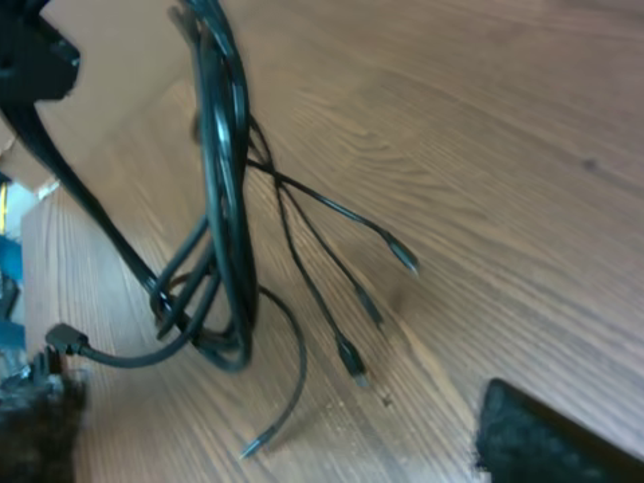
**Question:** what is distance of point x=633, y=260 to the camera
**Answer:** 13 in

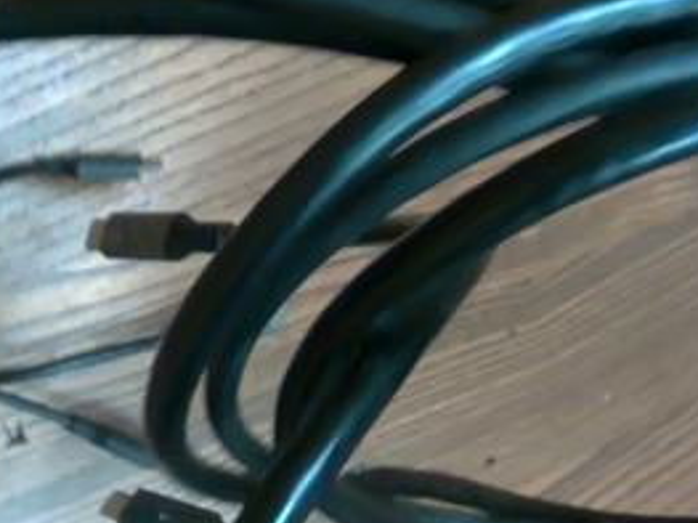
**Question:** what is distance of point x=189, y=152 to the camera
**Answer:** 13 in

